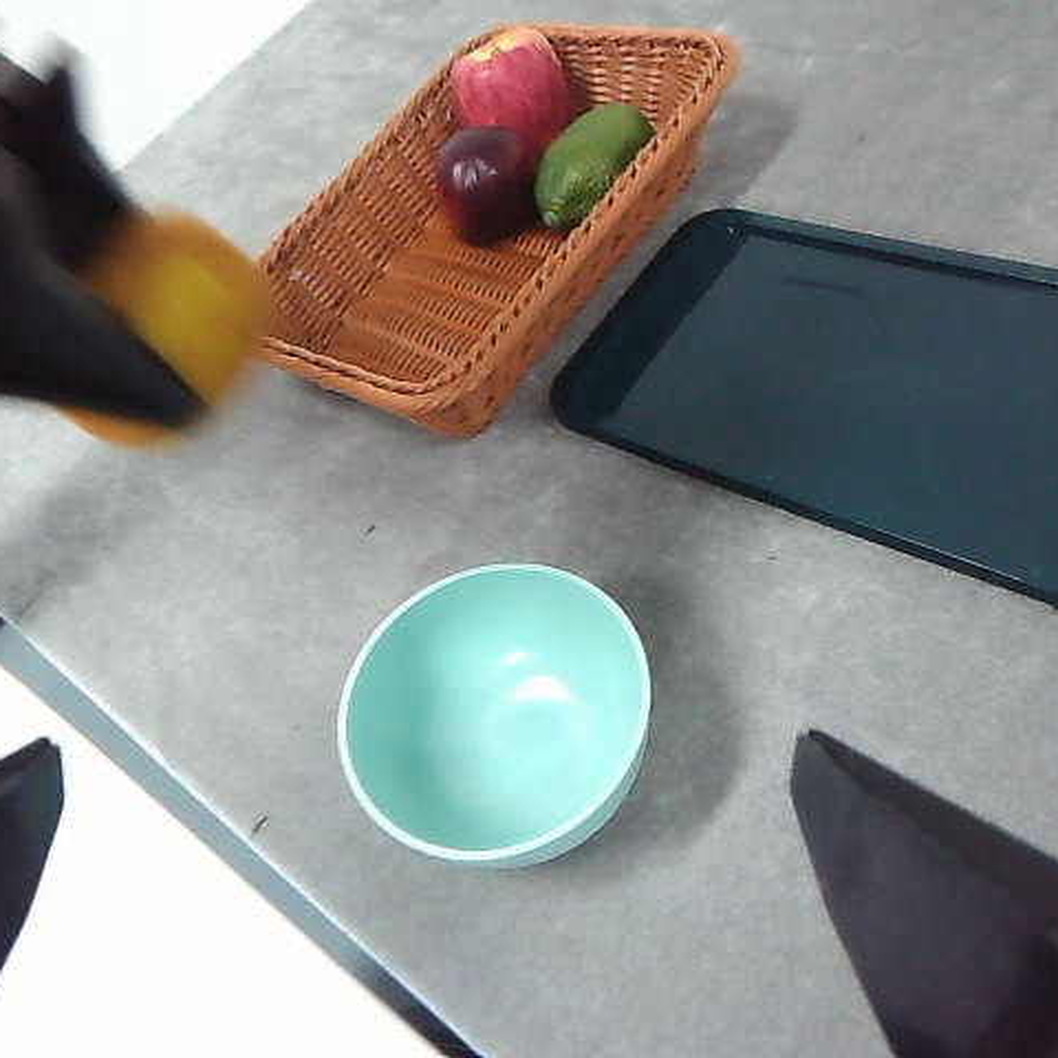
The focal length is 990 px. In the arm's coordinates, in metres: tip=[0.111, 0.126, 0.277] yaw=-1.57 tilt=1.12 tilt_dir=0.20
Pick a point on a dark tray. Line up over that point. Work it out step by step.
Dark tray: at (871, 386)
Spot straight below the gripper: below the image
Gap right in the image ~ 0.115 m
Gap up in the image ~ 0.287 m
Image right, in the arm's axes = (cos(yaw), sin(yaw)) = (cos(-1.57), sin(-1.57)) = (0.001, -1.000)
Image up, in the arm's axes = (-sin(yaw), cos(yaw)) = (1.000, 0.001)
Move = gap right * image right + gap up * image up = 0.115 * (0.001, -1.000) + 0.287 * (1.000, 0.001) = (0.287, -0.115) m
Target = tip + move = (0.111, 0.126) + (0.287, -0.115) = (0.398, 0.011) m
Distance to move = sqrt(0.287**2 + (-0.115)**2) = 0.309 m
Lined up to begin with (within 0.02 m)? 0.309 >= 0.02, so no
